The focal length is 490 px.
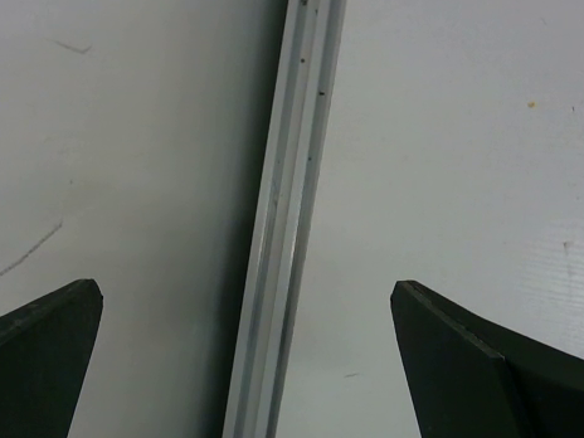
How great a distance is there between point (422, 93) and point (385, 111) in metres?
0.029

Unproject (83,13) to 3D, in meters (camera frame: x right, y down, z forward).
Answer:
(-0.128, -0.127, 0.299)

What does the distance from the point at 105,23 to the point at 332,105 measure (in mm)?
178

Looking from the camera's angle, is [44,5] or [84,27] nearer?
[44,5]

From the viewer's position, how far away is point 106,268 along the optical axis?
33.9 centimetres

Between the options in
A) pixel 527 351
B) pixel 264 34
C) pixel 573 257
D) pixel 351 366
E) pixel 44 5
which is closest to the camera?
pixel 527 351

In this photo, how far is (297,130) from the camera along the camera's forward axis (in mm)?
440

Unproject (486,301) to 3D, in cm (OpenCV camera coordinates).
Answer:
(13.4, 5.7, 34.6)

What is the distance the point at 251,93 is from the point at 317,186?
16.4 cm

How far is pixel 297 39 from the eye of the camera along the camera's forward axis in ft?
1.535

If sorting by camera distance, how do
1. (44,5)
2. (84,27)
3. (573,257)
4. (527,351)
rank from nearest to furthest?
(527,351), (44,5), (84,27), (573,257)

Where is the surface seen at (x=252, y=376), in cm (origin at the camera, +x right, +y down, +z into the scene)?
(-3.5, 14.0, 43.0)

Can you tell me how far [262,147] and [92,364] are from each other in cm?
28.8

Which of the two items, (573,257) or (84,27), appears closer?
(84,27)

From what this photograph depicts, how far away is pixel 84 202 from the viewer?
0.316m

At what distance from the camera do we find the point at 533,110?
1.156 feet

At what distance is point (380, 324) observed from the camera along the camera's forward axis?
0.366 metres

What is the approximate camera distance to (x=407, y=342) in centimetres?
13.9

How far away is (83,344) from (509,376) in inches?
4.25

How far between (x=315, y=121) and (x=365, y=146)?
0.054 metres

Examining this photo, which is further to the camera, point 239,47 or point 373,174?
point 239,47

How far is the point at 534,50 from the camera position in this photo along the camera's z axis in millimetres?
357

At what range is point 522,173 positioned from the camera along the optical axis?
0.349 meters
